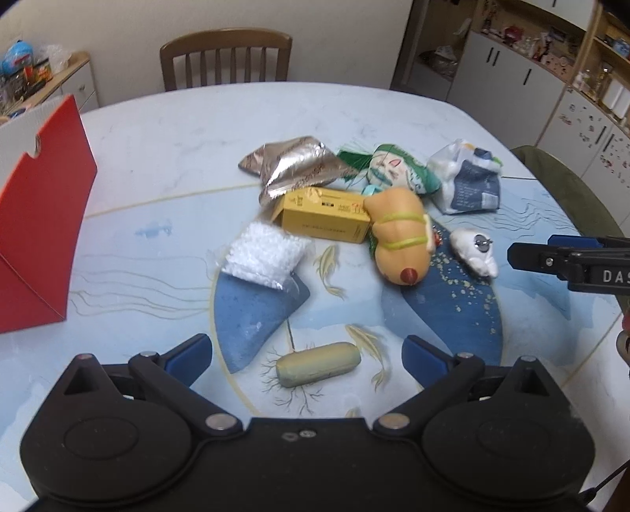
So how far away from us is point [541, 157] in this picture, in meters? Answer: The camera is 0.463 m from point [541, 157].
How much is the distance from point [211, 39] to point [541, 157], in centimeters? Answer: Straight line: 101.9 cm.
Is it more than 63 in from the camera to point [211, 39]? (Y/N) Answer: N
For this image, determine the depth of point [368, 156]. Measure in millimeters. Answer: The camera is 326 mm from point [368, 156].
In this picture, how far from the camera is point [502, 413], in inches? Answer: Around 2.1 in.
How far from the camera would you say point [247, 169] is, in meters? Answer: That's 0.294 m.
